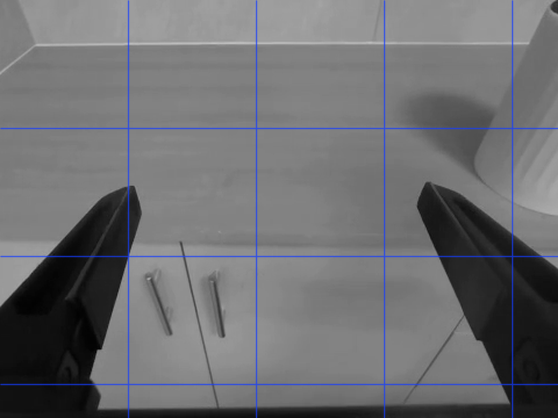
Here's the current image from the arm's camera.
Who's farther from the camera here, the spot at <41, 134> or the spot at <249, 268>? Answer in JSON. {"estimate": "spot at <41, 134>"}
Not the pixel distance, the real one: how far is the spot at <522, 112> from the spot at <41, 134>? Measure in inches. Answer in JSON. {"estimate_in": 26}
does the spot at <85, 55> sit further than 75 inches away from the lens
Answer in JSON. {"estimate": false}
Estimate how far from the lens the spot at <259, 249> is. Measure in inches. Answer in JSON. {"estimate_in": 17}
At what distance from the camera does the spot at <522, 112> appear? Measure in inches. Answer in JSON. {"estimate_in": 17}
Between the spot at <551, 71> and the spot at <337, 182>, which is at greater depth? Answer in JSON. {"estimate": "spot at <337, 182>"}
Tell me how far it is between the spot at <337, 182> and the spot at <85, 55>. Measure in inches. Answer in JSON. {"estimate_in": 26}
